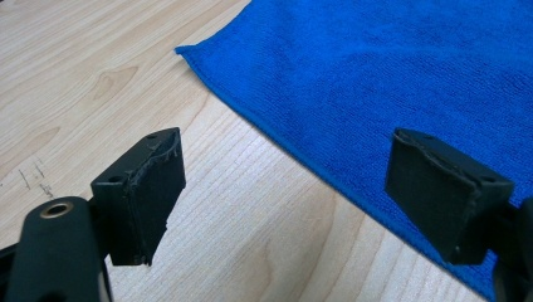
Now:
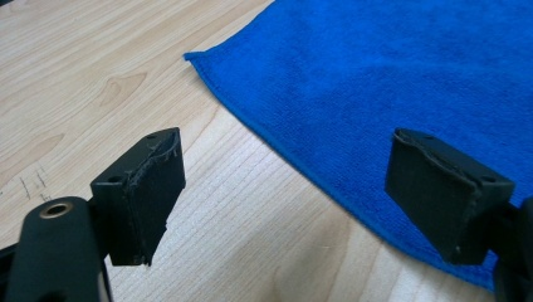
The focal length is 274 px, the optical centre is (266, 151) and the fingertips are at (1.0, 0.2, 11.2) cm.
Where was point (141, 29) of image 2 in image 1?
[131, 25]
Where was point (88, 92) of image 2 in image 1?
[81, 87]
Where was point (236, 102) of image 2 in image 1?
[228, 92]
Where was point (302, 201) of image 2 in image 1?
[290, 180]
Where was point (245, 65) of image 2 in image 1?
[235, 56]
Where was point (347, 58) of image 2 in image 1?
[331, 45]
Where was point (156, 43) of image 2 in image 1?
[146, 38]
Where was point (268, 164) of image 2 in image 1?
[257, 146]
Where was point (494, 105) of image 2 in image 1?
[469, 84]
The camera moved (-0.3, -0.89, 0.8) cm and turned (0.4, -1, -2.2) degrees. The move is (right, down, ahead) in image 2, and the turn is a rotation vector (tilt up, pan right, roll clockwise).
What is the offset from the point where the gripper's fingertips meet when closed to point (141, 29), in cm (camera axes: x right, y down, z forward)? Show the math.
Match in image 1: (131, 25)
Lens distortion: small
Corrected for the turn = (131, 25) rotated by (-0.4, 1, 2.2) degrees = (142, 23)
Parallax in y = 23 - 29 = -6 px, too small to triangulate
Estimated depth ≈ 22.4 cm
Right of the camera ≈ -10.3 cm
Down from the camera ≈ -10.1 cm
From the fingertips = (right, down, depth) - fingertips = (-10.3, -10.1, 22.4) - (1.0, 0.2, 11.2) = (-11.3, -10.3, 11.2) cm
Between the fingers? no
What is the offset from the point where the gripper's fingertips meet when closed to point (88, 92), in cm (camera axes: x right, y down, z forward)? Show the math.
Match in image 1: (81, 87)
Lens distortion: small
Corrected for the turn = (81, 87) rotated by (-0.4, 1, 2.2) degrees = (91, 83)
Parallax in y = 83 - 92 = -9 px, too small to triangulate
Estimated depth ≈ 19.2 cm
Right of the camera = (x - centre x) × depth / focal length = (88 - 266) × 19.2 / 274 = -12.5 cm
Down from the camera = (y - centre y) × depth / focal length = (92 - 151) × 19.2 / 274 = -4.1 cm
From the fingertips = (right, down, depth) - fingertips = (-12.5, -4.1, 19.2) - (1.0, 0.2, 11.2) = (-13.5, -4.3, 8.0) cm
Between the fingers? no
